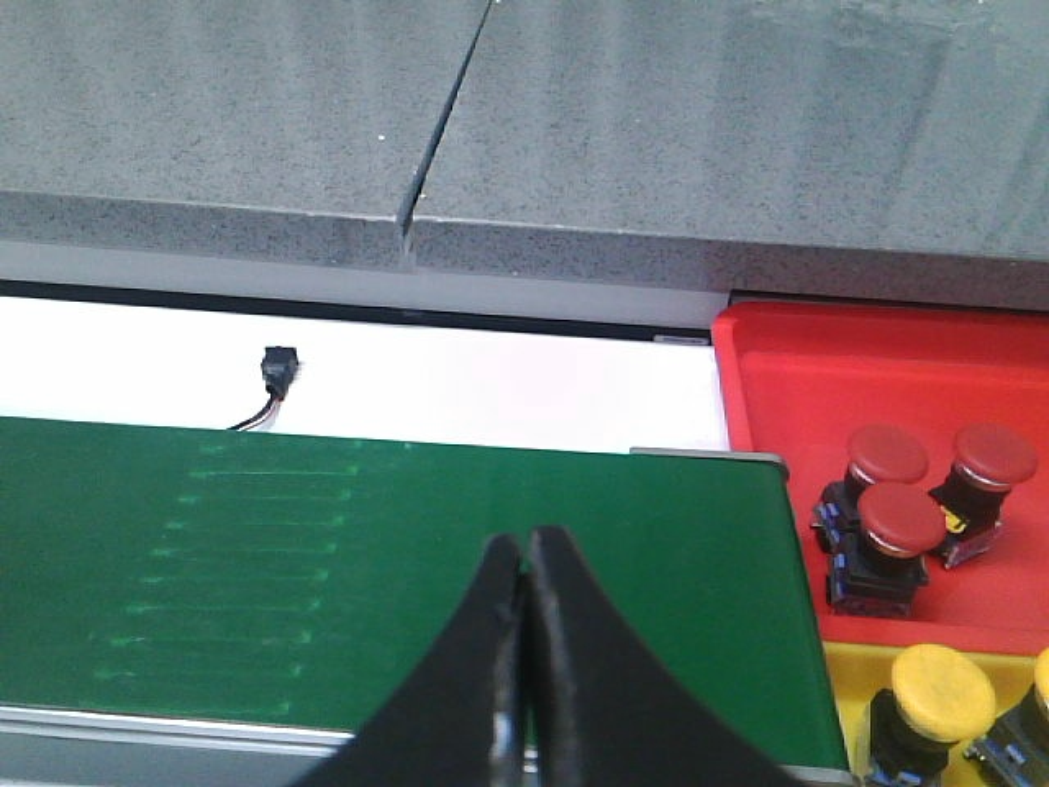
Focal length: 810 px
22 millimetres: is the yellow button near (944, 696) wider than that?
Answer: Yes
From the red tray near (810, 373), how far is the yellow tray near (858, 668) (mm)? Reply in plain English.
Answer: The vector from the red tray near (810, 373) to the yellow tray near (858, 668) has a length of 229 millimetres.
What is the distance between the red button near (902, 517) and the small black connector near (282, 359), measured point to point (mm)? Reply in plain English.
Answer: The real-world distance between the red button near (902, 517) and the small black connector near (282, 359) is approximately 379 millimetres.
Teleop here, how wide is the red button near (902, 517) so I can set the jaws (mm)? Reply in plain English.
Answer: The physical width of the red button near (902, 517) comes out to 35 millimetres.
